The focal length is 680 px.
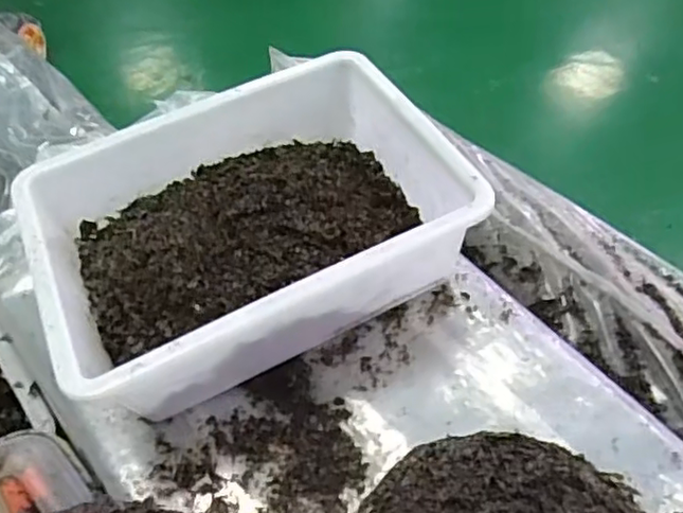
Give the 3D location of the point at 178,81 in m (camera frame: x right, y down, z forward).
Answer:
(-0.559, -0.602, 2.373)

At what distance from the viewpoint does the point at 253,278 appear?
57.8 cm

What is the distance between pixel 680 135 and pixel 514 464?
195.5 cm

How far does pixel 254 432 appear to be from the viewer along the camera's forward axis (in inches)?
22.45

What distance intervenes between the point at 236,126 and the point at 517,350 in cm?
35.3

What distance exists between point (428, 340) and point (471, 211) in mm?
124

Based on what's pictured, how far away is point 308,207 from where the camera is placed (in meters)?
0.630

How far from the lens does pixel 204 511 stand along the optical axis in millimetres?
532

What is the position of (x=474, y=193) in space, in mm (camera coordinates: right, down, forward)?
(112, -53, 565)

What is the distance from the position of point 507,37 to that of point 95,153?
7.682 ft

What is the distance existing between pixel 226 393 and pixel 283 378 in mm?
51

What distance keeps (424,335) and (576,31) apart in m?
2.283

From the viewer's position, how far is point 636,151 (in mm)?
2186

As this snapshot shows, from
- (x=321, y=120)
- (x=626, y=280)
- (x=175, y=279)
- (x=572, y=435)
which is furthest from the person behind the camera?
(x=321, y=120)

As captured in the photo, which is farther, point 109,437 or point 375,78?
point 375,78

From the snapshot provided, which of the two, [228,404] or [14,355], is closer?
[228,404]

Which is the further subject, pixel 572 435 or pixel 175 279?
pixel 175 279

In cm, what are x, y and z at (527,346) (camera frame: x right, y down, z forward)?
(16.4, 7.9, 59.2)

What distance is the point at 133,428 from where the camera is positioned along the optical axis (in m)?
0.585

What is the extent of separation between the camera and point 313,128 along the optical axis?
748 millimetres

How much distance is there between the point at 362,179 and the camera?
27.55 inches

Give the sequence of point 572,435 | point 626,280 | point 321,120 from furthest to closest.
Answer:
point 321,120 > point 626,280 > point 572,435

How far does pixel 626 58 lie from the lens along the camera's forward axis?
222.5 cm
